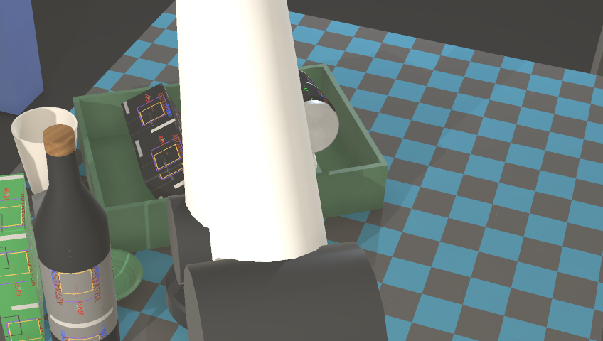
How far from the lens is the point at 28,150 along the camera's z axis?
1.273 m

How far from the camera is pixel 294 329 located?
1.914 ft

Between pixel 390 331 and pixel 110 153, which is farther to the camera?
pixel 110 153

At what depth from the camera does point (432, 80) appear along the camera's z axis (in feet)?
5.283

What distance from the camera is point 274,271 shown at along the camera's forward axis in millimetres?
604

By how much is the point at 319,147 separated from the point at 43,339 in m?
0.431

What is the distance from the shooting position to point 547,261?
4.198ft

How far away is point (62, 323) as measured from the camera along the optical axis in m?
1.066

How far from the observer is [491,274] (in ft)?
4.122

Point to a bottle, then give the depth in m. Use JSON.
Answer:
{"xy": [74, 249], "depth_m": 0.996}

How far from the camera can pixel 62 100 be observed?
2675mm

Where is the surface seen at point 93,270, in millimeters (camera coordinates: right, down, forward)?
(-217, 104, 1025)

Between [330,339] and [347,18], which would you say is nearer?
[330,339]

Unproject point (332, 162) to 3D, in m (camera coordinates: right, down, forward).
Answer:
(0.045, -0.012, 1.422)

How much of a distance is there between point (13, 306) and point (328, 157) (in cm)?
52.4

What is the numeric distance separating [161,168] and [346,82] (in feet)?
1.441

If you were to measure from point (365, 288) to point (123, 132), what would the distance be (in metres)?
0.913

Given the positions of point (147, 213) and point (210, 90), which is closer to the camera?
point (210, 90)
